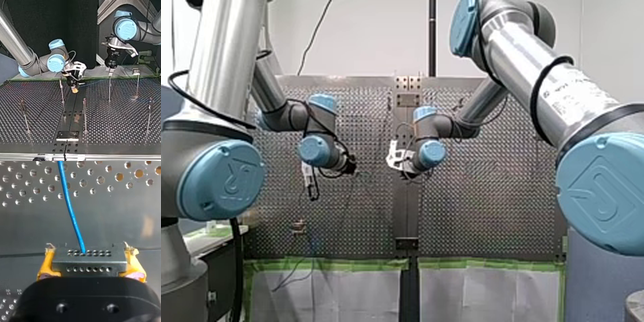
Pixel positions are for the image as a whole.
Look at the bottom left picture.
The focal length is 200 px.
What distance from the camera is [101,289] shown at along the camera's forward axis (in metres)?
0.081

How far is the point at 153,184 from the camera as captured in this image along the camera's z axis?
0.223m

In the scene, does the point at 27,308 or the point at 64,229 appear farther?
the point at 64,229

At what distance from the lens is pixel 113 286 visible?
82 millimetres

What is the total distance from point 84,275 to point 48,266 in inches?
0.84

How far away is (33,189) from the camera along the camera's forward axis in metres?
0.273

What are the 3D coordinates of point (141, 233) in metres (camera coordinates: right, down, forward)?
(0.073, -0.010, 0.239)

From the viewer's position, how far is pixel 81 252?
0.395ft

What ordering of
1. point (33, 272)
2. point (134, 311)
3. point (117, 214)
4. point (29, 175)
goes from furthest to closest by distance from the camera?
point (33, 272), point (29, 175), point (117, 214), point (134, 311)

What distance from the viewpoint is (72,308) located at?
0.072m

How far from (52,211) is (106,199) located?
2.97 inches

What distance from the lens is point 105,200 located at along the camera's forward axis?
9.64 inches

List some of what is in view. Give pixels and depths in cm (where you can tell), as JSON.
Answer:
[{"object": "blue cable", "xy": [71, 211]}, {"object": "grey connector", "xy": [88, 258], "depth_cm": 11.4}]

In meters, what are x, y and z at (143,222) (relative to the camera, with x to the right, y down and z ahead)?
(0.074, -0.023, 0.235)

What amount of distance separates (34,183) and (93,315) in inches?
9.21

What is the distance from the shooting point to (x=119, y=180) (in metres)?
0.235

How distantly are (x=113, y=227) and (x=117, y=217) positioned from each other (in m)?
0.014

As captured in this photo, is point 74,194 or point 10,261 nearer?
point 74,194
